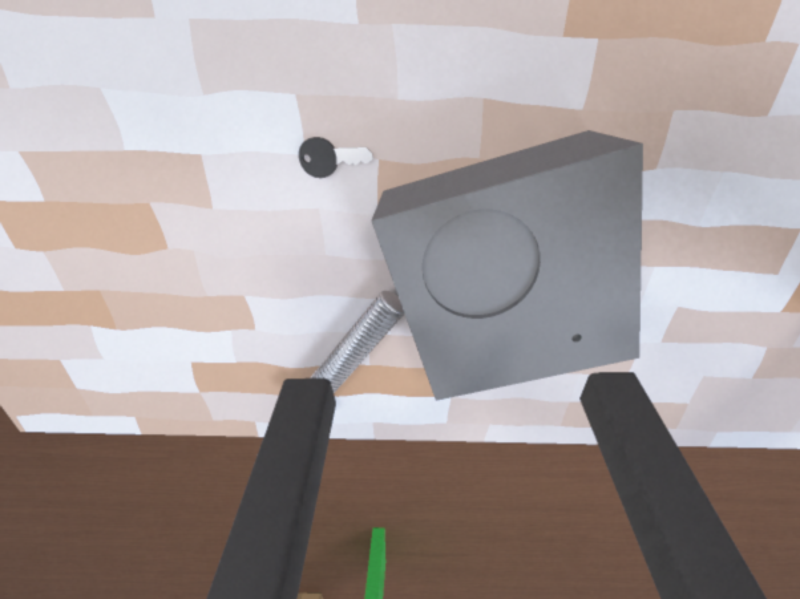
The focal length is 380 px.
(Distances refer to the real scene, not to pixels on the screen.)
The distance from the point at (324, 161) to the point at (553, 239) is 4.9 in.
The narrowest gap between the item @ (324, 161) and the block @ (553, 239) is 0.6 in.
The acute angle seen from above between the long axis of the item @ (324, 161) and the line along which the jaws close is 8°.
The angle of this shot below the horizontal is 62°.
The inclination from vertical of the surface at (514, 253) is 90°.
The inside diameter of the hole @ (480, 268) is 2.1 in.
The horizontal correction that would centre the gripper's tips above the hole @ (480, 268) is 0.7 in.
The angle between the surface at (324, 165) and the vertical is 90°.
